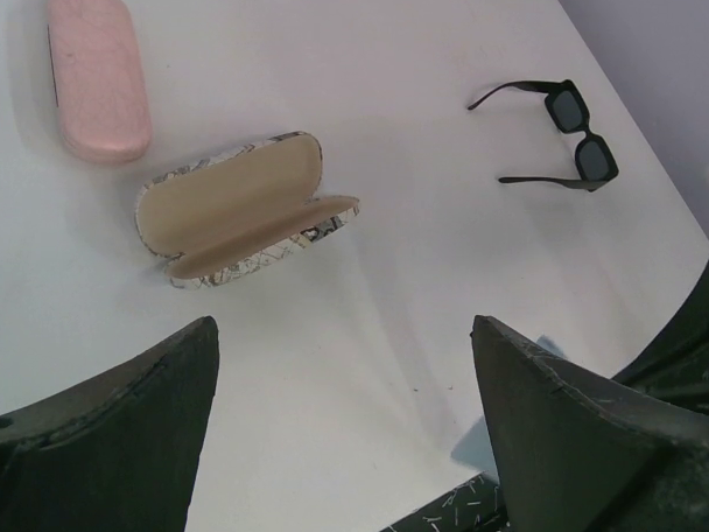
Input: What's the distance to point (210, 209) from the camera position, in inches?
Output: 14.6 inches.
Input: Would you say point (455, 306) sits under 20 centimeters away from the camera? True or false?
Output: False.
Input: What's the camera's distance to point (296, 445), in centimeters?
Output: 34.6 centimeters.
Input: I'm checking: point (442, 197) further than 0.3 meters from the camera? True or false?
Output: True.
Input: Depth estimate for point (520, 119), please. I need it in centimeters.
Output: 62.4 centimeters.
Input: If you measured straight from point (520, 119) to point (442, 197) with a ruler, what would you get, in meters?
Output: 0.200 meters.
